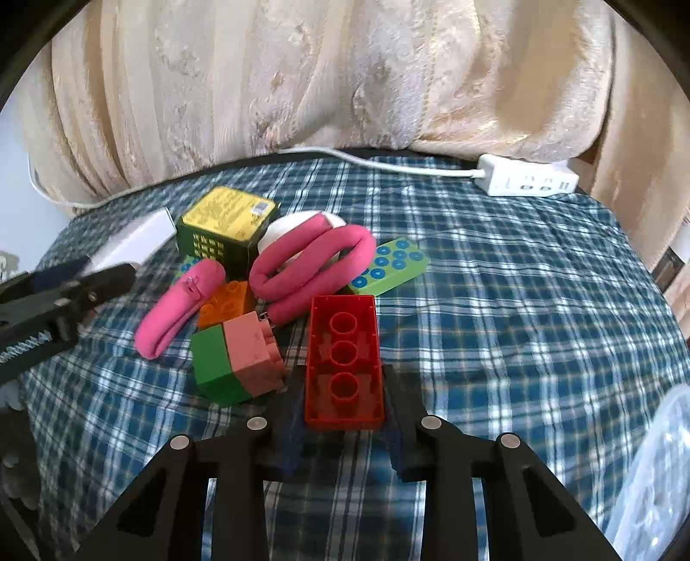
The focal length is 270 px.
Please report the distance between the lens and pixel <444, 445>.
About 7 centimetres from the camera.
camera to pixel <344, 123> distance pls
I'd say 30 centimetres.
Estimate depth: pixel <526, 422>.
Roughly 11 centimetres.
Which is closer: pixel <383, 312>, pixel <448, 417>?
Pixel <448, 417> is in front.
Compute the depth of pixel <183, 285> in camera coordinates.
Close to 13 centimetres.
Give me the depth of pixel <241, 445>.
Maybe 7 centimetres.
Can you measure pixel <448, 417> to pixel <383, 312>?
They're about 8 centimetres apart.
